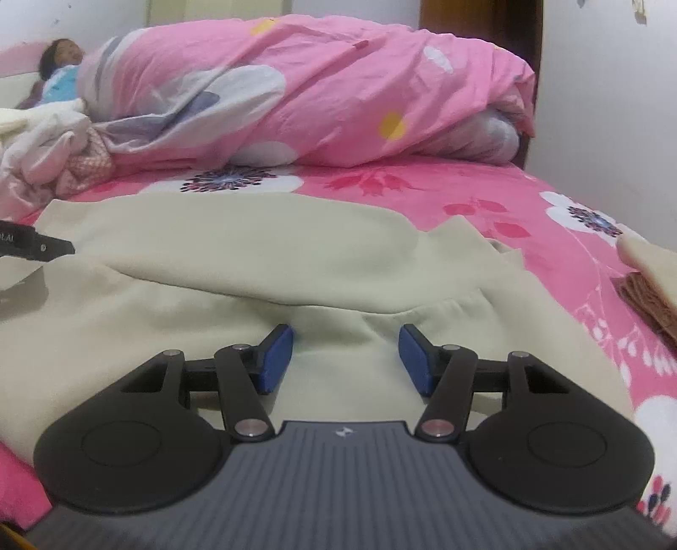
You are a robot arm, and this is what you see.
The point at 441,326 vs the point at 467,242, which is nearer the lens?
The point at 441,326 is the nearer one.

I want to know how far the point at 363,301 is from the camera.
151 mm.

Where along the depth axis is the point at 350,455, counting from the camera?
It's 48 mm away.

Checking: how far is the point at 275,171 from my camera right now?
That's 469 mm.

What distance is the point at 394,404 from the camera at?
113 mm.

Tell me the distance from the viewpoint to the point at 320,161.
I'd say 470 mm.

